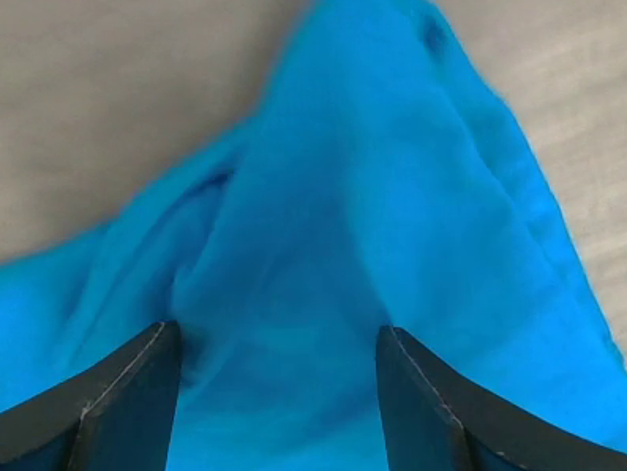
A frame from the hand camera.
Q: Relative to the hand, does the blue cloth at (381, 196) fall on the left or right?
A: right
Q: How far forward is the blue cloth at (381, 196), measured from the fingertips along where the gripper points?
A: The blue cloth at (381, 196) is 20 mm ahead.
